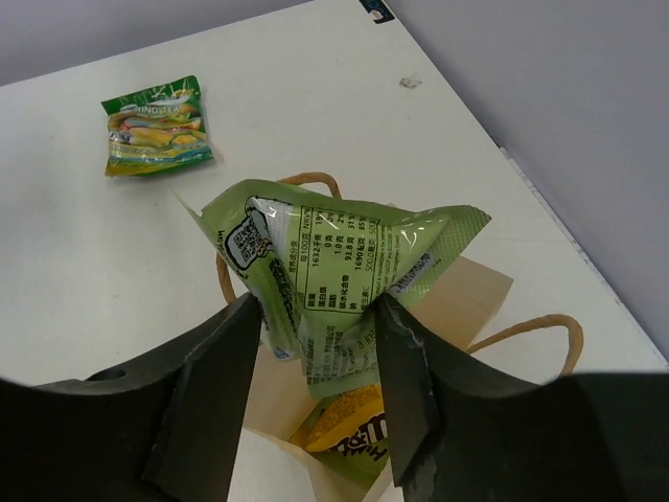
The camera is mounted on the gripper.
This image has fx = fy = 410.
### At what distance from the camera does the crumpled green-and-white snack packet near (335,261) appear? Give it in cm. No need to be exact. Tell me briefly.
The camera sees the crumpled green-and-white snack packet near (335,261) at a depth of 13 cm.

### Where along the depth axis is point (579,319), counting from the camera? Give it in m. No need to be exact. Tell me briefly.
The depth of point (579,319) is 0.41 m.

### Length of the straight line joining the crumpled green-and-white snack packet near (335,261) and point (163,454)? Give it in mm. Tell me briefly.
The estimated distance from point (163,454) to the crumpled green-and-white snack packet near (335,261) is 75 mm.

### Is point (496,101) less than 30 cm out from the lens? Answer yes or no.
No

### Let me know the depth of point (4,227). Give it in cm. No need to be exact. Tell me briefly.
The depth of point (4,227) is 51 cm.

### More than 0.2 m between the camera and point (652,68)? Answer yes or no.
Yes

